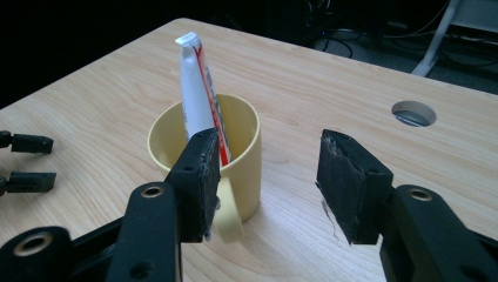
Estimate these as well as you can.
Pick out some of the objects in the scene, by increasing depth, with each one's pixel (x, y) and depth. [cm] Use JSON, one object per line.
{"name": "white toothpaste tube", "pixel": [201, 107], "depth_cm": 17.4}
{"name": "yellow mug", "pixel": [239, 187], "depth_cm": 19.1}

